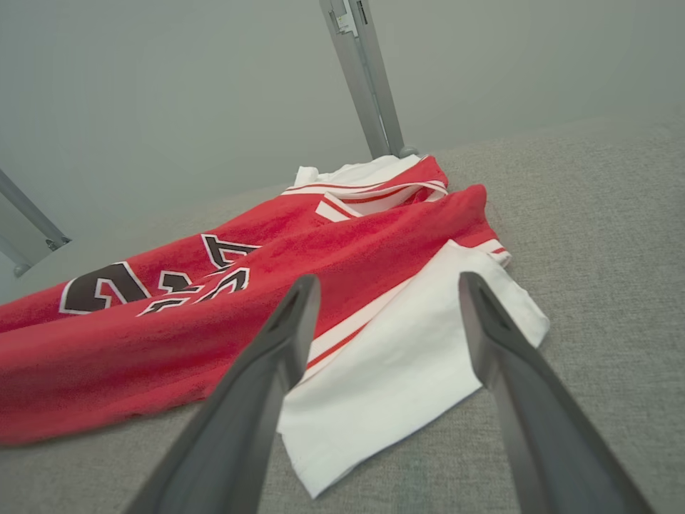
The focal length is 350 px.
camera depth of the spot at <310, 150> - 74 centimetres
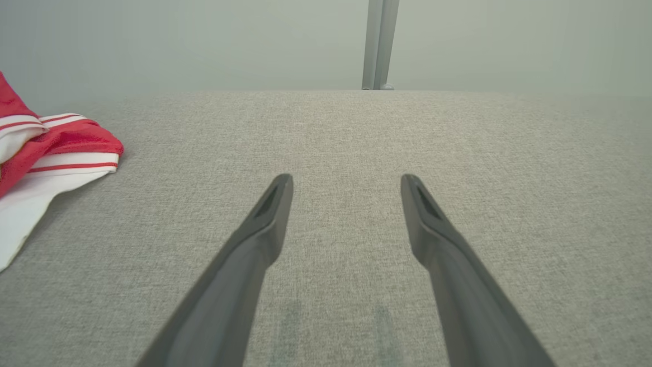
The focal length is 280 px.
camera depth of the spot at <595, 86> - 73 centimetres
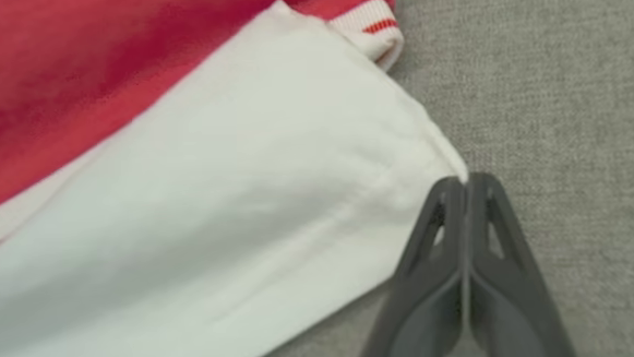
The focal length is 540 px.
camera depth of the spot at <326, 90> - 12 centimetres
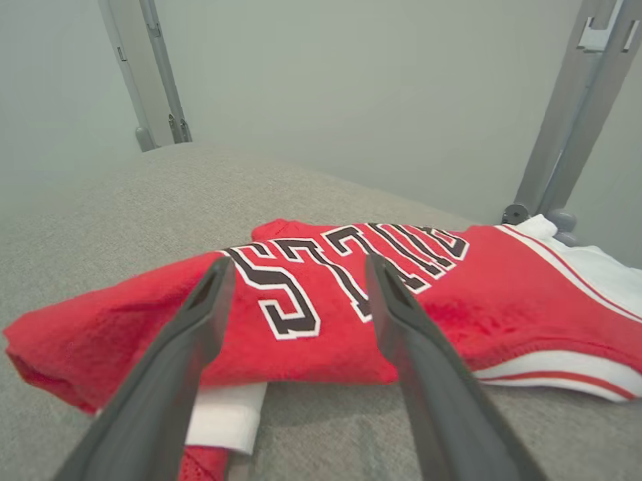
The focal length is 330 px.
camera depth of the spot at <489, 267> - 20 centimetres
